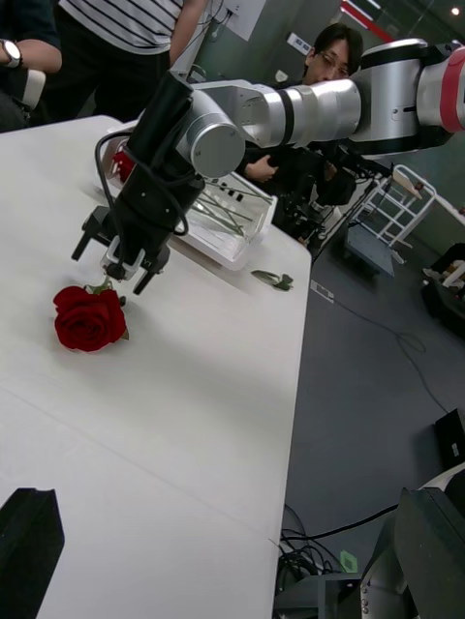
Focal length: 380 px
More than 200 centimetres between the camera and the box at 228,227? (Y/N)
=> N
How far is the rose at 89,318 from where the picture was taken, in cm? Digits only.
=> 46.7
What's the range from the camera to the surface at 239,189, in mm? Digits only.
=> 955
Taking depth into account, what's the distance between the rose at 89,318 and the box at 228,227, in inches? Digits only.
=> 21.6
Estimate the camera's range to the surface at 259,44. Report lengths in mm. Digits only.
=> 4857
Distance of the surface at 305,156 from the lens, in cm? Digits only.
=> 107.3
